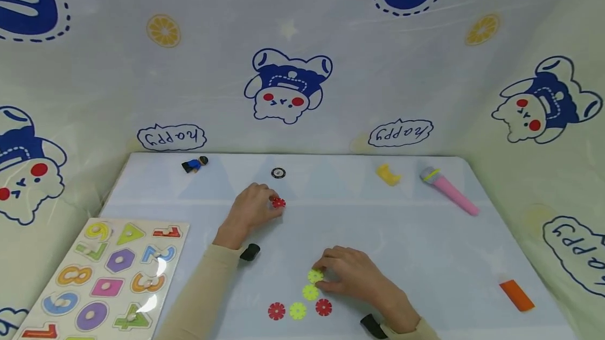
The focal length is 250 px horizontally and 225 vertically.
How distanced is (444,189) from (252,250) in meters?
0.54

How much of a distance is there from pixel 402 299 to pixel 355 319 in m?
0.11

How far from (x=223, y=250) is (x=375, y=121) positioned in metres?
0.51

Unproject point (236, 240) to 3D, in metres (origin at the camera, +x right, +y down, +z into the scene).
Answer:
(-0.126, 0.148, 0.472)

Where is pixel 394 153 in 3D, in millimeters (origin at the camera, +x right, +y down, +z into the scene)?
(282, -55, 786)

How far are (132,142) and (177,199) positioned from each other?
229mm

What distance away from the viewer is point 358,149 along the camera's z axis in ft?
2.47

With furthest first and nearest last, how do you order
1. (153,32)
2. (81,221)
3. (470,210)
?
(470,210) → (81,221) → (153,32)

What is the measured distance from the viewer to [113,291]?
1.511 feet

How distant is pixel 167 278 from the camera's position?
1.603ft

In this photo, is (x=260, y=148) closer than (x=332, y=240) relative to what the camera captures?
No

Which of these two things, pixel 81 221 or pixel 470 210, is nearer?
pixel 81 221

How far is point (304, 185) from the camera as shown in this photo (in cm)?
66.8

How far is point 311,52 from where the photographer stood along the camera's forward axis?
21.15 inches

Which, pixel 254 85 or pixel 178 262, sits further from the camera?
pixel 254 85

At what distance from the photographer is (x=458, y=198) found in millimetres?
685

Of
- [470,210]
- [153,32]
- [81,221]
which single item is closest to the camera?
[153,32]

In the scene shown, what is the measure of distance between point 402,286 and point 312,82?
0.53m

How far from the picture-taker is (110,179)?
636 millimetres

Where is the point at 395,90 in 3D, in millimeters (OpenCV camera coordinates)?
(225, -214, 621)

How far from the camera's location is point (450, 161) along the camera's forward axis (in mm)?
778

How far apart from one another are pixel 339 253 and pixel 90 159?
61.2 cm

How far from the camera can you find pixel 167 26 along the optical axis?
477 mm
